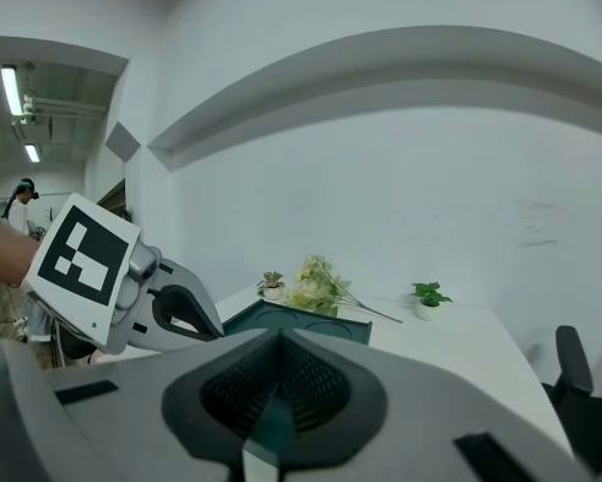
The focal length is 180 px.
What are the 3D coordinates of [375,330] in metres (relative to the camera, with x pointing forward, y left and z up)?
(0.400, -0.178, -0.209)

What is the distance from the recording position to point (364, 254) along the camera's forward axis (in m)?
0.545

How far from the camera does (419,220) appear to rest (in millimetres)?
465

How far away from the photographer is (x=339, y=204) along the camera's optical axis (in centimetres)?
55.8

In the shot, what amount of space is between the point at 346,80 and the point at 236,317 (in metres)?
0.726

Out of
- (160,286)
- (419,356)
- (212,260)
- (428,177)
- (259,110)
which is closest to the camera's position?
(160,286)

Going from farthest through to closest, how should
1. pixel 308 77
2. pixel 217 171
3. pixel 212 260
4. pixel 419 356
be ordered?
pixel 212 260, pixel 217 171, pixel 308 77, pixel 419 356

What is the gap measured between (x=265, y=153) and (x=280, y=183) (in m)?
0.133

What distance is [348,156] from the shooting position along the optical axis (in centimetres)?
52.1

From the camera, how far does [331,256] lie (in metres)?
0.592

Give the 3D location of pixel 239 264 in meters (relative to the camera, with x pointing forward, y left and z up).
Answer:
(0.778, 0.267, -0.103)

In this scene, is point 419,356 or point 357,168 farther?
point 357,168

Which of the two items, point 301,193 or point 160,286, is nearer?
point 160,286

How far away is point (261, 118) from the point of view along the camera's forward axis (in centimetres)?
62.6

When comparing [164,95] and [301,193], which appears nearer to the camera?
[301,193]

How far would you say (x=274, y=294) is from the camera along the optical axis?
55.2 centimetres

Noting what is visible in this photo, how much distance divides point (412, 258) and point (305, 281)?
0.311m

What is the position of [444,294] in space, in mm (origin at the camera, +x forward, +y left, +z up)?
(456, -413, -153)

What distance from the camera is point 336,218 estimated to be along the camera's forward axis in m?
0.567

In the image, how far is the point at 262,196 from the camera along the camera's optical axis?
0.675 metres

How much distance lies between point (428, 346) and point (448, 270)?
0.234 meters

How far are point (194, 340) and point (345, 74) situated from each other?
2.455 ft

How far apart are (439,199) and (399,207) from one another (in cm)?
11.3
